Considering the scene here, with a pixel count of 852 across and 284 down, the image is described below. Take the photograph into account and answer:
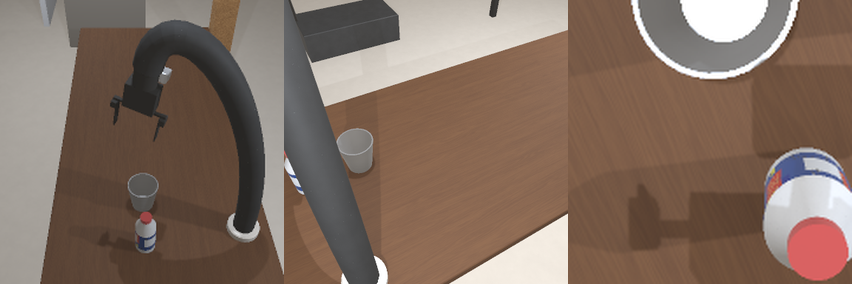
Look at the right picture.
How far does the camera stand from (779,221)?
378 mm

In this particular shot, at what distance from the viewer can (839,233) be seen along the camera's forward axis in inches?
13.68

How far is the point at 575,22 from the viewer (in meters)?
0.477

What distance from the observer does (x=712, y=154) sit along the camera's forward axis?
1.592ft

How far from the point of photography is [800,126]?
477 millimetres
